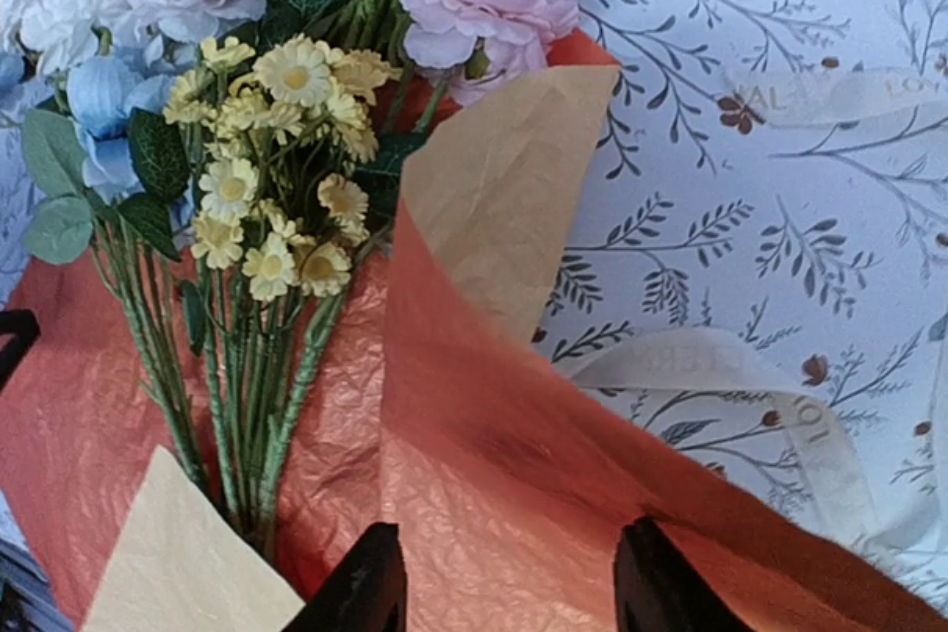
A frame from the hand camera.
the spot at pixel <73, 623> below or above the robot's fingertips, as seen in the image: below
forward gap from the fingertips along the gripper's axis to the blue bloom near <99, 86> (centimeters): 12.3
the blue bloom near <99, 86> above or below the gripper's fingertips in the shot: above
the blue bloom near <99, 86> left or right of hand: left
